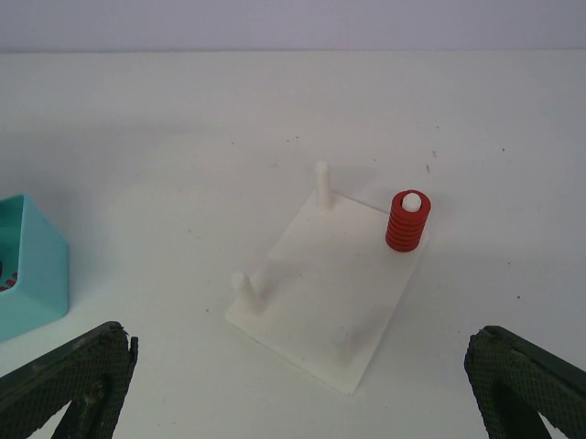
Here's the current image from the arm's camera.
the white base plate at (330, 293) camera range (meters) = 0.312
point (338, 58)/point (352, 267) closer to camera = point (352, 267)
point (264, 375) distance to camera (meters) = 0.283
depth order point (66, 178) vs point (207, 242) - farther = point (66, 178)
